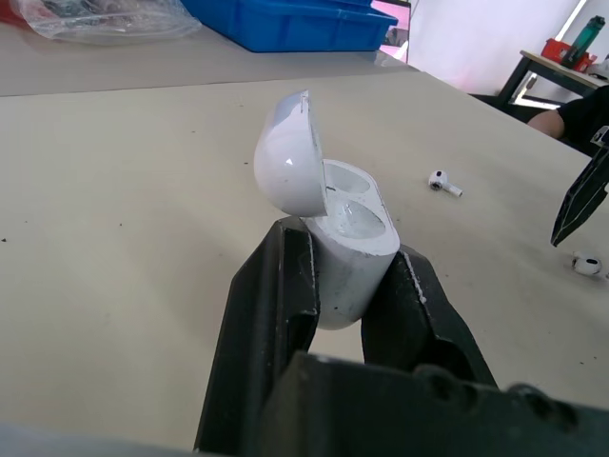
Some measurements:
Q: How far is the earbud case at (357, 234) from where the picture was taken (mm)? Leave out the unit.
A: 78
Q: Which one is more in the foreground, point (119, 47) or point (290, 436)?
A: point (290, 436)
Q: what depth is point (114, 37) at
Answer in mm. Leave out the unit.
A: 350
